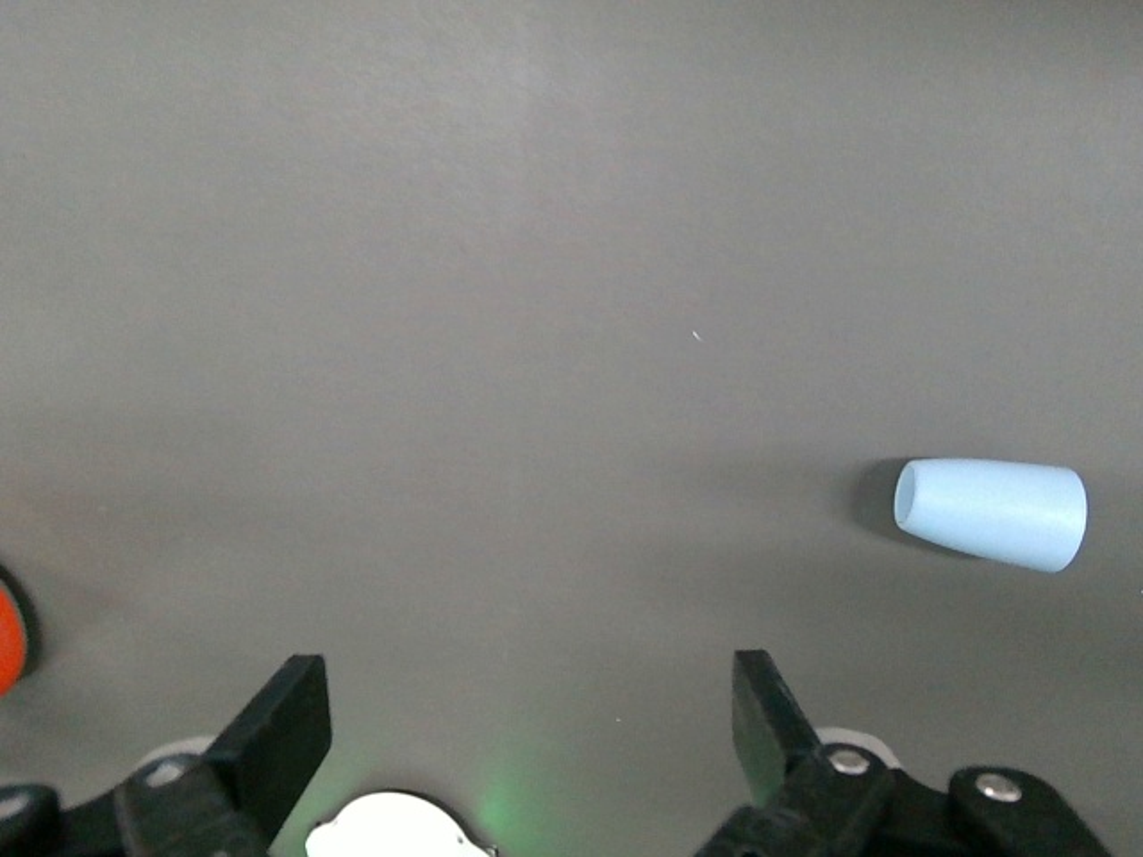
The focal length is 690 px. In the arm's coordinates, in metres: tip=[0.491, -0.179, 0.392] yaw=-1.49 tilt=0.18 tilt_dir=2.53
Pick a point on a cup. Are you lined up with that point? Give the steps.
Cup: at (1013, 513)
Spot straight below the gripper: (621, 401)
Gap right in the picture ≈ 0.273 m
Gap up in the picture ≈ -0.066 m
Picture right, in the arm's axes = (cos(yaw), sin(yaw)) = (cos(-1.49), sin(-1.49)) = (0.081, -0.997)
Picture up, in the arm's axes = (-sin(yaw), cos(yaw)) = (0.997, 0.081)
Move = gap right * picture right + gap up * picture up = 0.273 * (0.081, -0.997) + (-0.066) * (0.997, 0.081) = (-0.044, -0.278) m
New position = tip + move = (0.491, -0.179) + (-0.044, -0.278) = (0.447, -0.457) m
Distance to move = sqrt((-0.044)^2 + (-0.278)^2) = 0.281 m
Lined up (within 0.02 m)? 0.281 >= 0.02, so no
